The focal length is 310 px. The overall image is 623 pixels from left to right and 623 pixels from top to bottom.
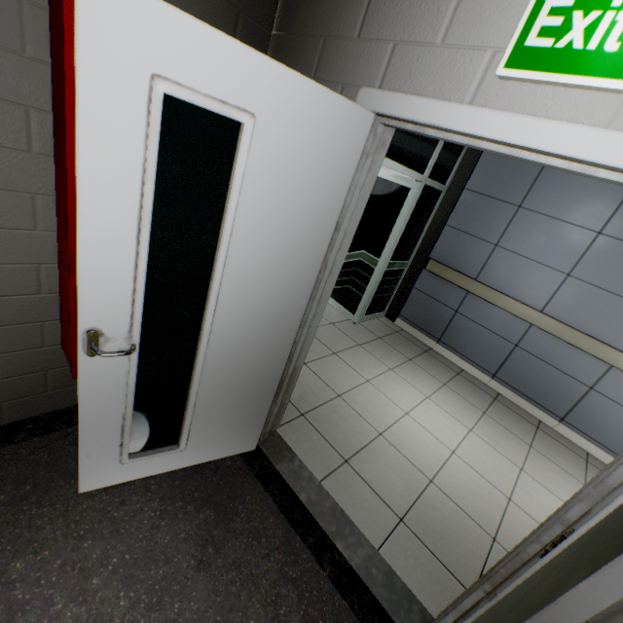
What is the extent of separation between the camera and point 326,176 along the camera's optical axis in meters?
1.31

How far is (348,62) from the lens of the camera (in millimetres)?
1372

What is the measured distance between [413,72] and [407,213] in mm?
2700

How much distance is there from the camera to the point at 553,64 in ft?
2.94

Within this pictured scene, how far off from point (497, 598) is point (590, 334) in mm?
3318

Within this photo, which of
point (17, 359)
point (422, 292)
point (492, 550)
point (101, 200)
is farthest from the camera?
point (422, 292)

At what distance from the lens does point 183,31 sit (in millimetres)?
871

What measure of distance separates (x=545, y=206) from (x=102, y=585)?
15.7ft

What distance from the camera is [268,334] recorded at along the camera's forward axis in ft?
5.37

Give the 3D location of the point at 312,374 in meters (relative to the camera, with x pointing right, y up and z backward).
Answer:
(0.01, -0.63, -3.12)

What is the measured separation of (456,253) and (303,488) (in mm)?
3554

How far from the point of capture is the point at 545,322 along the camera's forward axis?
142 inches

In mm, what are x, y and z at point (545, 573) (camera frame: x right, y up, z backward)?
(728, -816, -969)

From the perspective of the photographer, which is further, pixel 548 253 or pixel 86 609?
pixel 548 253

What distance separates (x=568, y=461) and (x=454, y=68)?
386 centimetres

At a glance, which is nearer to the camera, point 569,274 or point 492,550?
point 492,550

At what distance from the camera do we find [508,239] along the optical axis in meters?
3.80

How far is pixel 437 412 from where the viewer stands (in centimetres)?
324

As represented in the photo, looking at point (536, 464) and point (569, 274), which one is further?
point (569, 274)

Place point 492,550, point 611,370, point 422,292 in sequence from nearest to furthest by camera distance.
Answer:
point 492,550 < point 611,370 < point 422,292

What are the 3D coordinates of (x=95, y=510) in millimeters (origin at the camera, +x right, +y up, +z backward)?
(-1088, -1004, -1571)

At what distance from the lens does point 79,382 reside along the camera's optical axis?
1.28 meters

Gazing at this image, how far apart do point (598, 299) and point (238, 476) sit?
3.94m
